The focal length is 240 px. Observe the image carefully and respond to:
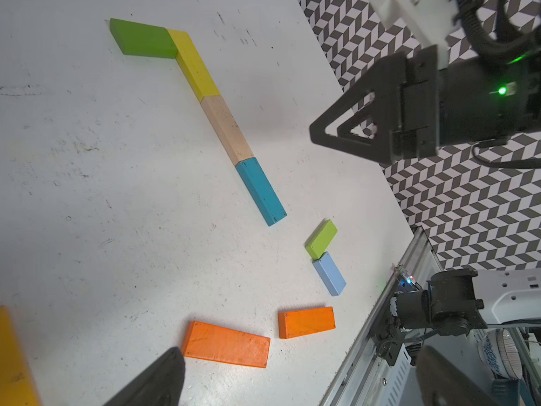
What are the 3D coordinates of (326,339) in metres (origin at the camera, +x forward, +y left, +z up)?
(0.322, -0.081, -0.184)

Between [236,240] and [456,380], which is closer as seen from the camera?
[456,380]

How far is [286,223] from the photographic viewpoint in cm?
35.5

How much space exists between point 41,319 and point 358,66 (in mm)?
740

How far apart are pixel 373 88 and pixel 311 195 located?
0.258m

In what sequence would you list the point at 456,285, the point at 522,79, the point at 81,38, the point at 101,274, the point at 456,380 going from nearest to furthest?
the point at 456,380 → the point at 522,79 → the point at 101,274 → the point at 81,38 → the point at 456,285

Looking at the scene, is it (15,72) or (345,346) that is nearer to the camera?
(15,72)

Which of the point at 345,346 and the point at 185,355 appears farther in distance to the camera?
the point at 345,346

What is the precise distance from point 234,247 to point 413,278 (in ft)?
1.357

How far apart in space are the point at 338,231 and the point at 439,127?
0.940ft

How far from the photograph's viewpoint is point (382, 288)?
44.3 cm

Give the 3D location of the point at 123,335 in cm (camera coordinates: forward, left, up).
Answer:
(20.1, 12.3, -10.4)

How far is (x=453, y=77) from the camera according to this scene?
6.31 inches

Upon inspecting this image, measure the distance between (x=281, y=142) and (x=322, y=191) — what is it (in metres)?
0.112

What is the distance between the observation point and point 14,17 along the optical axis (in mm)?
246

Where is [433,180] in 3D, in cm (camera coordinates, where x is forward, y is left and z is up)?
(59.3, -43.0, 5.5)

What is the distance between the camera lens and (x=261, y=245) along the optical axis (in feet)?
1.032

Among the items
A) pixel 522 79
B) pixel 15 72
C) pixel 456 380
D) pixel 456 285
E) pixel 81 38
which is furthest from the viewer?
pixel 456 285

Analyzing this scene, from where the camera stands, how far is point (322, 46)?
690mm

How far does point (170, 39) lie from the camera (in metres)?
0.326

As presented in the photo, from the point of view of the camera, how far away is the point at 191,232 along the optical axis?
266 mm

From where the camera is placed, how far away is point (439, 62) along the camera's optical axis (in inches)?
5.93

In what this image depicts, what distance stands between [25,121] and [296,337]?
331 mm
